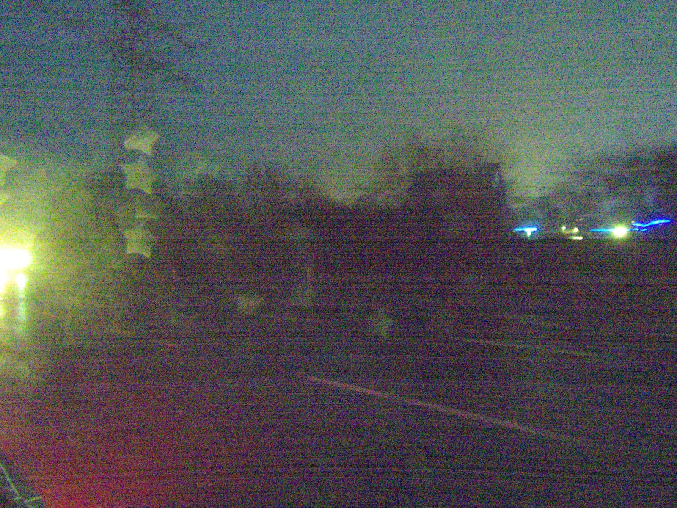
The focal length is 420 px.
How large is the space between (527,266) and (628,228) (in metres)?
4.82

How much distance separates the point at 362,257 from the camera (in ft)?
91.4

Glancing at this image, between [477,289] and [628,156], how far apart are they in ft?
35.3

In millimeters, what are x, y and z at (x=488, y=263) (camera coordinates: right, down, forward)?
(8174, 517, 23146)

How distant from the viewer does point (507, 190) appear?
2410 centimetres

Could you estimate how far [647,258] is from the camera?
19.4 metres

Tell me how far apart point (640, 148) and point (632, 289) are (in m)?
7.18

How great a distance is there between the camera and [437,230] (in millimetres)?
26037

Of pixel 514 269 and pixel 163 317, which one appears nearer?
pixel 163 317

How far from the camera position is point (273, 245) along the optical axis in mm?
31594

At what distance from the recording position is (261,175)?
3797 cm

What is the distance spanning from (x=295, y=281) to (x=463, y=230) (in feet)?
38.1

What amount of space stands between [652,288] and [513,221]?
24.7ft

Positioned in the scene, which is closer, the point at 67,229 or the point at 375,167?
the point at 375,167

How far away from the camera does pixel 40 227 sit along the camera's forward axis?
229 ft

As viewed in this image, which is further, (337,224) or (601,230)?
(337,224)

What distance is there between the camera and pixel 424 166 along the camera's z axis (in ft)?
103

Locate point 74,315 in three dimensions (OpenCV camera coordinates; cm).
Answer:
(-753, 170, 1194)

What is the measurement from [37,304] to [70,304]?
1.35 meters

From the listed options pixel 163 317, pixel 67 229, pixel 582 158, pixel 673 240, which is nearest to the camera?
pixel 163 317

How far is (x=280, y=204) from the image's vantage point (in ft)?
120

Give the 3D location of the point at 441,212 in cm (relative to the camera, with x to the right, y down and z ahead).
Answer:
(604, -236, 2491)

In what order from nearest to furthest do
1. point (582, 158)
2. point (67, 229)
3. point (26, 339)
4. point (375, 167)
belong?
1. point (26, 339)
2. point (582, 158)
3. point (375, 167)
4. point (67, 229)
